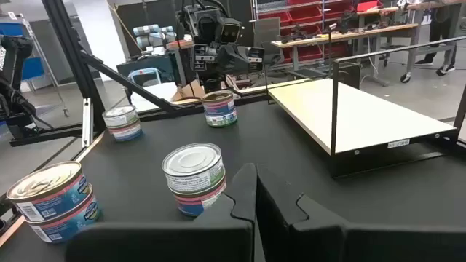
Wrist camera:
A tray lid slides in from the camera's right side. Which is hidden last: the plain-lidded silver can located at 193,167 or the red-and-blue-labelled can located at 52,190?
the red-and-blue-labelled can
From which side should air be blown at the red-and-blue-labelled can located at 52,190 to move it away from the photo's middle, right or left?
right
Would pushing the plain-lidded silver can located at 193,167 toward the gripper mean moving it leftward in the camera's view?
no
